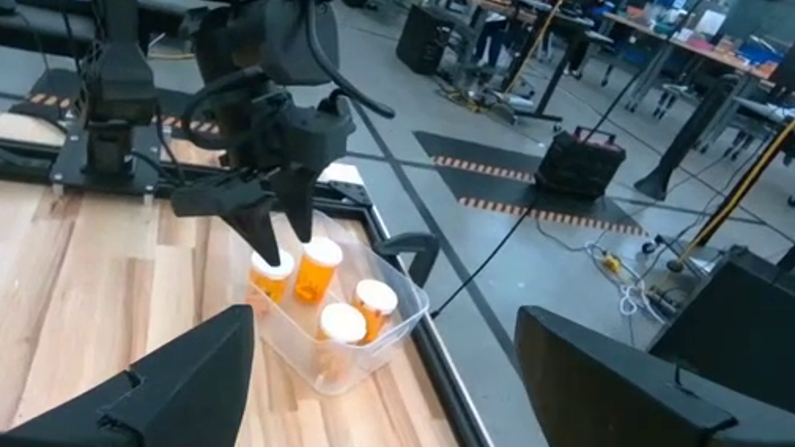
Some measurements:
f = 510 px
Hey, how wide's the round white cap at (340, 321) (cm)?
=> 4.4
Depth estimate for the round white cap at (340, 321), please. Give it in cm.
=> 49.4
